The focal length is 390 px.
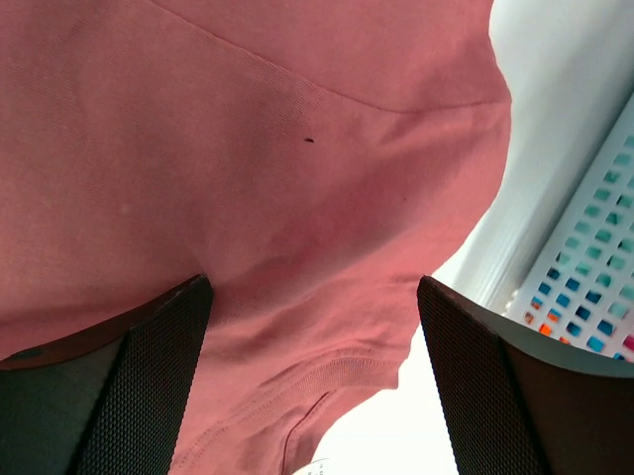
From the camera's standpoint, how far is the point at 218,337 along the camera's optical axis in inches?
5.95

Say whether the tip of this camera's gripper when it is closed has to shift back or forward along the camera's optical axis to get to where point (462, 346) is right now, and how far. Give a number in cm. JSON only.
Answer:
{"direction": "back", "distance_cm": 4.4}

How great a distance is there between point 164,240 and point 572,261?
0.221 metres

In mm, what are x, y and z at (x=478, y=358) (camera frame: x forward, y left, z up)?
(95, -39, -30)

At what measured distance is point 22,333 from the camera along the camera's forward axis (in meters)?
0.123

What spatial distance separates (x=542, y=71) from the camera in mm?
188

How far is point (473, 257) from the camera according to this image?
8.85 inches

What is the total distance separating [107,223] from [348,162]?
8.5cm

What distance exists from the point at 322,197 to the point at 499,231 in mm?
131

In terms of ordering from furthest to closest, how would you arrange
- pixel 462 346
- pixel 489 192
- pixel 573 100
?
pixel 573 100, pixel 489 192, pixel 462 346

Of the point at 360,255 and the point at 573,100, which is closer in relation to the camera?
the point at 360,255

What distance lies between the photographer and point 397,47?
13.8 cm

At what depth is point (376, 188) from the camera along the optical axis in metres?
0.154

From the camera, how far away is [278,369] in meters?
0.172

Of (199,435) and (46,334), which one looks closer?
(46,334)

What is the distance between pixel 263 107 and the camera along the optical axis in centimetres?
12.7

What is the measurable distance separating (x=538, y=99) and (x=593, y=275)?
0.100m

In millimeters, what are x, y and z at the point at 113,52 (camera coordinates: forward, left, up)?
(104, 56, 50)

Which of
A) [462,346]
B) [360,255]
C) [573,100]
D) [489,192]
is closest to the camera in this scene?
[462,346]

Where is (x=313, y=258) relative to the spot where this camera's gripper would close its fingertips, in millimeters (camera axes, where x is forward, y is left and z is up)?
(2, -1, 10)

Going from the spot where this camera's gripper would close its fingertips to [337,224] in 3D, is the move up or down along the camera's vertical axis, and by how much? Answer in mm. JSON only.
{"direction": "up", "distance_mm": 23}

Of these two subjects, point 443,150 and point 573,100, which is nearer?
point 443,150

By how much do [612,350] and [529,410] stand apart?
0.528ft

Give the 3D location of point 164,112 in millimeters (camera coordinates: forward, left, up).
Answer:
(115, 46, 37)

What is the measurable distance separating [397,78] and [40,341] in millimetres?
153

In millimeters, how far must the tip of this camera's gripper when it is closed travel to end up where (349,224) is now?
28

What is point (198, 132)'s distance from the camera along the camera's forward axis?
122mm
